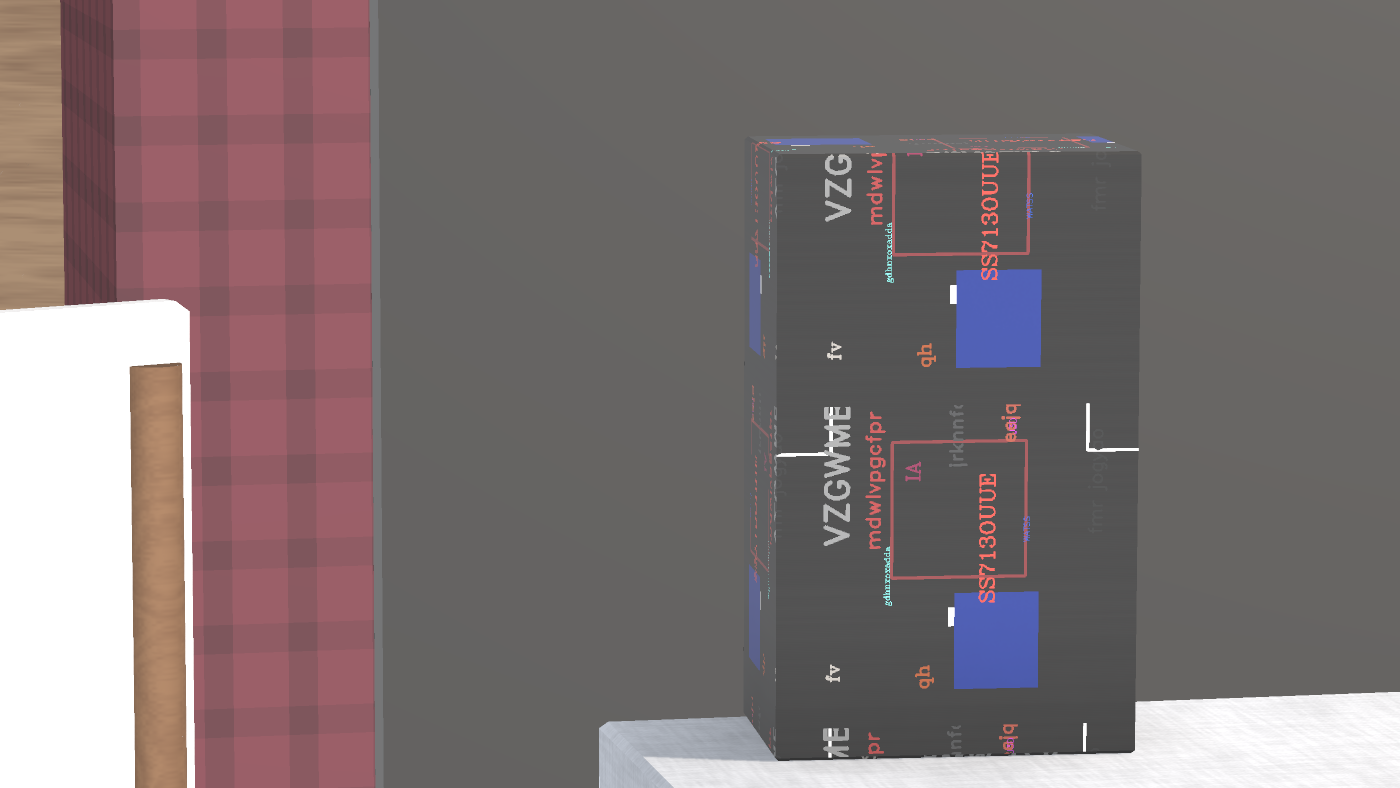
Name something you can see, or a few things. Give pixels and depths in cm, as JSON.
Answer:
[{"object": "box", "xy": [941, 444], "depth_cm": 127.0}]

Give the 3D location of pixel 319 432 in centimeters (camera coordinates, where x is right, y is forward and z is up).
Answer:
(-25.8, 343.2, -2.6)

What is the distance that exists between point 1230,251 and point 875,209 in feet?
1.507

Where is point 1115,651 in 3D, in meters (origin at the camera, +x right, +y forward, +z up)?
(0.105, 1.281, -0.065)

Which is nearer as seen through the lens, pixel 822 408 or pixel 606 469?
pixel 822 408

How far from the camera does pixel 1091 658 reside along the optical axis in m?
1.281

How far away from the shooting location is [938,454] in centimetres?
127.0

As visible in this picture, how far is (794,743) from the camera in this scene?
1.274 meters

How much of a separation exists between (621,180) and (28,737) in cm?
89.6

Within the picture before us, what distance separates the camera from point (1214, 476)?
170.8 centimetres

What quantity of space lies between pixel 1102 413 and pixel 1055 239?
46 millimetres

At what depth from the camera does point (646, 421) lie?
1666mm

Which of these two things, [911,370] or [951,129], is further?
[951,129]

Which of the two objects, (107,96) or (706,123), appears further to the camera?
(107,96)

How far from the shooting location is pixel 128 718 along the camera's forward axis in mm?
2496

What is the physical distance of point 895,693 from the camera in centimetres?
127.6

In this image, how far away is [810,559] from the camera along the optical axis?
4.164 ft

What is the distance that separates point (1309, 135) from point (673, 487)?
24.6cm
